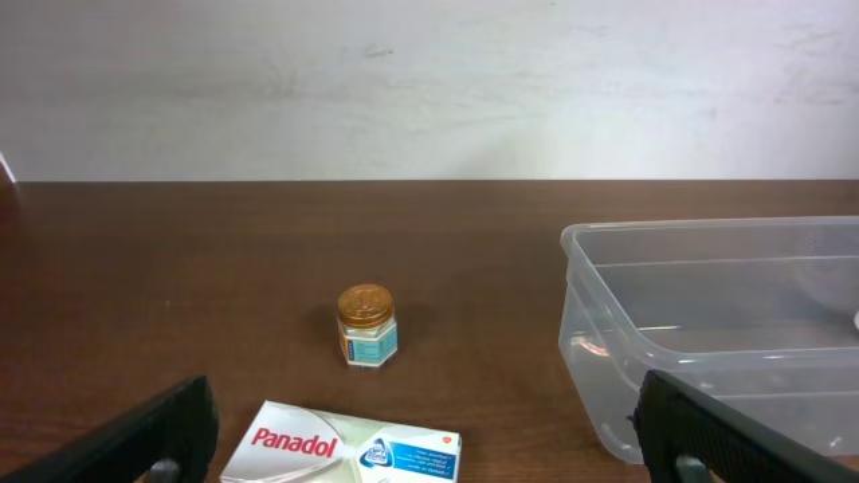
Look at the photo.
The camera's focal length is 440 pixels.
how much do we translate the arm in the plane normal to the approach direction to target the box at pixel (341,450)
A: right by 2 inches, up by 5 inches
B: right by 2 inches, down by 5 inches
C: left by 2 inches, up by 5 inches
D: left by 2 inches, down by 5 inches
D
Moving forward 4 inches along where it's aimed, does the hand stay short of the container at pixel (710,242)?
A: No
B: Yes
B
How far forward along the gripper's axis does the box sit relative to the gripper's fingertips?
A: 1 inch
B: 2 inches
C: 4 inches
D: 7 inches
C
In which direction and by how much should the end effector translate sideways to align with the container?
A: left by 8 inches
B: right by 8 inches
B
